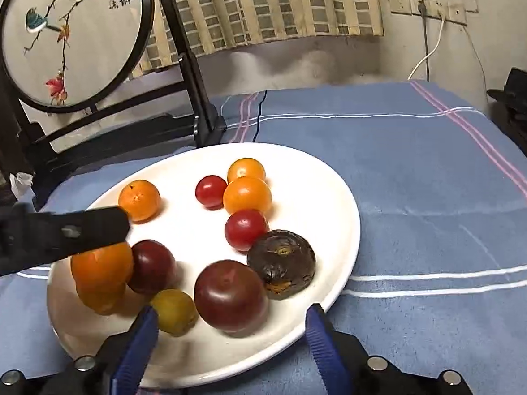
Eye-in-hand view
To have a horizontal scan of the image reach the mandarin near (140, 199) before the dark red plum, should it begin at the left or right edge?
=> left
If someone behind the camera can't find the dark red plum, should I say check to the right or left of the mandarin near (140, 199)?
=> right
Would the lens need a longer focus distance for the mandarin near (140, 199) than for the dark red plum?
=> yes
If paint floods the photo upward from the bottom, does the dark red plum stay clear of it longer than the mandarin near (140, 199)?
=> no
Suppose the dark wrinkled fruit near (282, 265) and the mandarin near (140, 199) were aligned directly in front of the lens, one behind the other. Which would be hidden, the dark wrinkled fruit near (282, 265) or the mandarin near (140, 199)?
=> the mandarin
